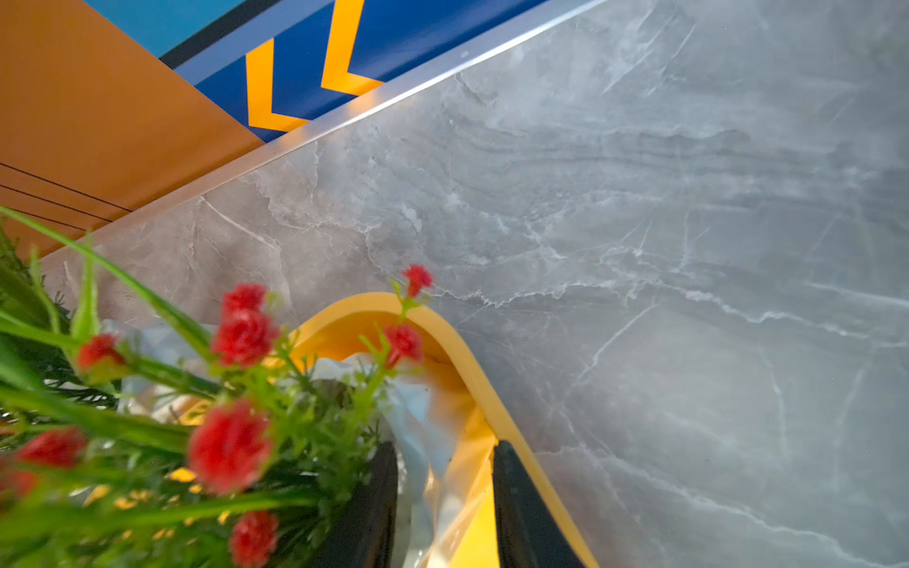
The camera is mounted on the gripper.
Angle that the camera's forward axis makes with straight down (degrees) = 22 degrees
